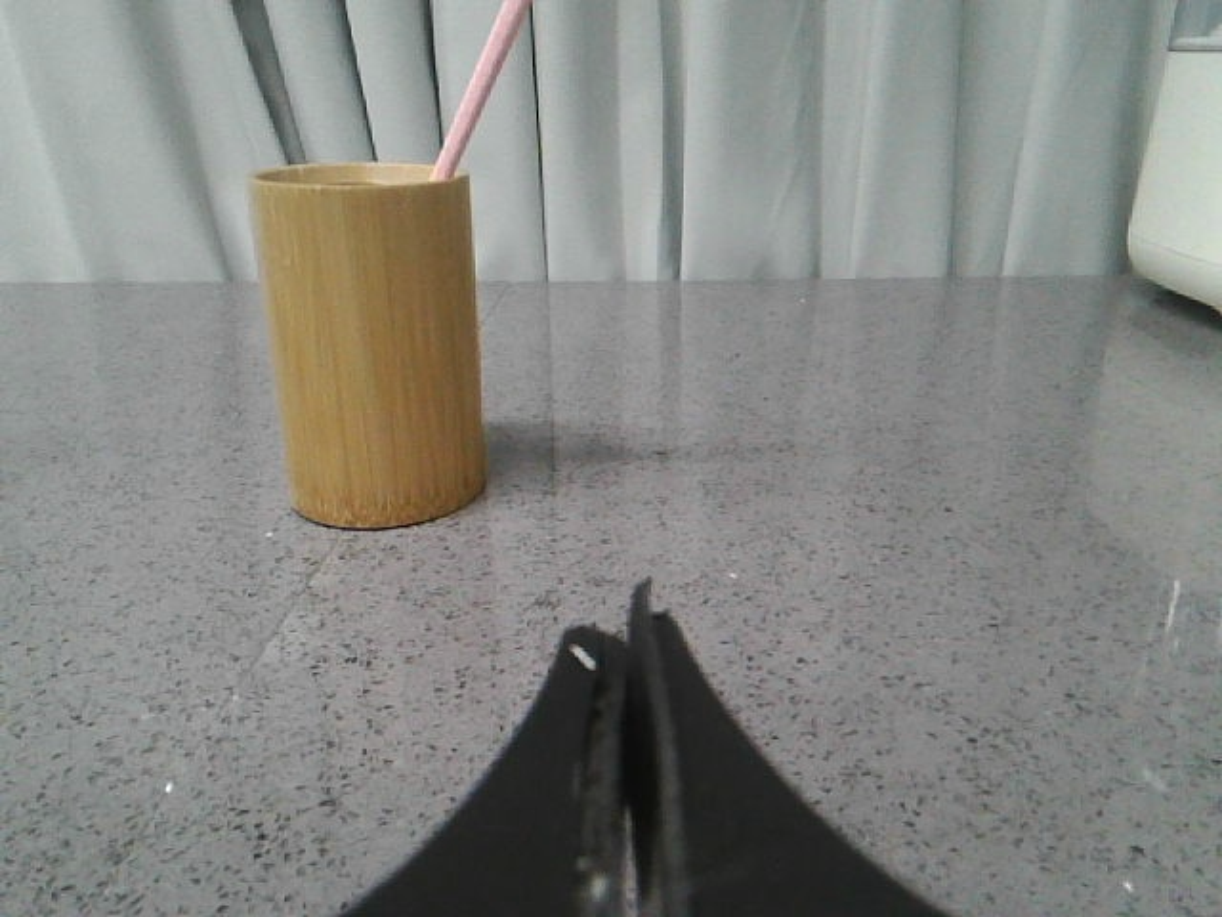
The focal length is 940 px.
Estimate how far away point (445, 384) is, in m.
0.36
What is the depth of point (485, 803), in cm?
7.6
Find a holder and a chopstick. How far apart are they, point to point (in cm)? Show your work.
Holder: at (375, 341), depth ≈ 33.7 cm
Chopstick: at (482, 85), depth ≈ 32.8 cm
Difference in the image plane ≈ 9.6 cm
Depth difference = 33.7 − 32.8 = 0.9 cm
Straight-line distance = √(difference in the image plane² + depth difference²) = √(9.6² + 0.9²) = 9.6 cm
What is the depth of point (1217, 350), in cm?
55.8
